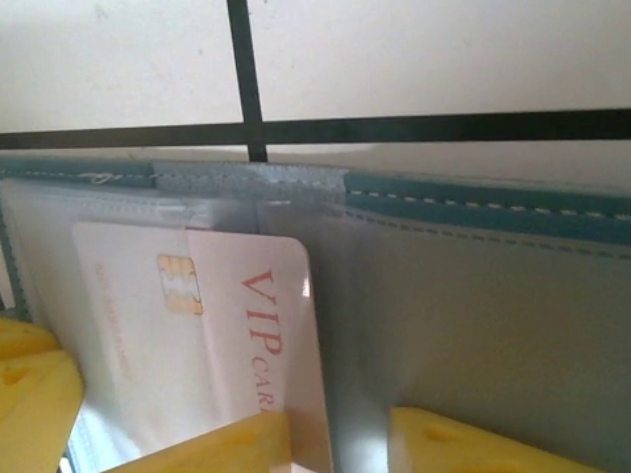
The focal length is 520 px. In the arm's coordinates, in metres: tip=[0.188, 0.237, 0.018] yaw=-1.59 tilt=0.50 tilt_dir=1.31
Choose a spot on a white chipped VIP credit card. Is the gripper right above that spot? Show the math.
White chipped VIP credit card: at (206, 319)
Going straight down, the gripper lands at: (339, 437)
Gap right in the image ~ -0.025 m
Gap up in the image ~ 0.019 m
Image right, in the arm's axes = (cos(yaw), sin(yaw)) = (cos(-1.59), sin(-1.59)) = (-0.019, -1.000)
Image up, in the arm's axes = (-sin(yaw), cos(yaw)) = (1.000, -0.019)
Move = gap right * image right + gap up * image up = -0.025 * (-0.019, -1.000) + 0.019 * (1.000, -0.019) = (0.019, 0.025) m
Target = tip + move = (0.188, 0.237) + (0.019, 0.025) = (0.207, 0.262) m
Distance to move = sqrt(0.019**2 + 0.025**2) = 0.031 m
Lined up (within 0.02 m)? 0.031 >= 0.02, so no
